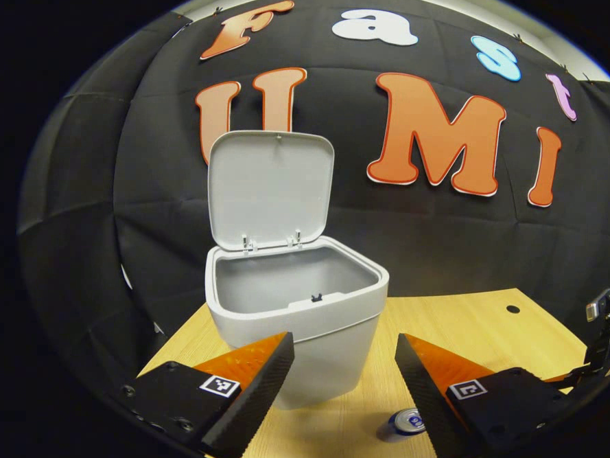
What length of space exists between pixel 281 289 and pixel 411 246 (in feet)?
1.220

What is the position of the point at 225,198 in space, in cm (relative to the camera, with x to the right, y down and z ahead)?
(-12.8, -5.4, 33.3)

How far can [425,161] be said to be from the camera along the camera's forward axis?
0.439 meters

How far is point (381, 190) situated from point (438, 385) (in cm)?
49.1

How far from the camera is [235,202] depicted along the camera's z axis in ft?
1.128

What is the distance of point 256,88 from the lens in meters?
0.435

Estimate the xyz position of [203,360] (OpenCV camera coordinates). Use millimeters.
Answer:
(-262, 344, 395)

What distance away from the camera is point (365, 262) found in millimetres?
308

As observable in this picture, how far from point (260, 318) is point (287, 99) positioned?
49.7 centimetres

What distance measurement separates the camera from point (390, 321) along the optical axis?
0.542m

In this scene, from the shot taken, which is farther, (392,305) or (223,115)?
(392,305)

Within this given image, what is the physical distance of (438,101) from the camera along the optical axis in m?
0.365

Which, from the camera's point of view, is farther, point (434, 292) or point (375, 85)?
point (434, 292)

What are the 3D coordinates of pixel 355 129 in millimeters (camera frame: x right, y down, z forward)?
(103, -257, 443)

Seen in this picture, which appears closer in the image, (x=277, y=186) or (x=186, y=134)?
(x=277, y=186)

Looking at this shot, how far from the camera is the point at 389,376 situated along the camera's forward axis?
339mm

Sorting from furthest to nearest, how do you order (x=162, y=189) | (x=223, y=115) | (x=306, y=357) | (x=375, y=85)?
(x=162, y=189) > (x=223, y=115) > (x=375, y=85) > (x=306, y=357)

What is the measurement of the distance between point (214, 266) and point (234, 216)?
9.8 cm

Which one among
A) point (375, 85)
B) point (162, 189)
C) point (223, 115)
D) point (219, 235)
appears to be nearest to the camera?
point (219, 235)

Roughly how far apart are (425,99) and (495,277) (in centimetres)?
70.8

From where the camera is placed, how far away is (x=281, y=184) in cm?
36.4

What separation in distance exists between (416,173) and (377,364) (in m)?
0.513

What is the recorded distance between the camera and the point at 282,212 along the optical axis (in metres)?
0.384
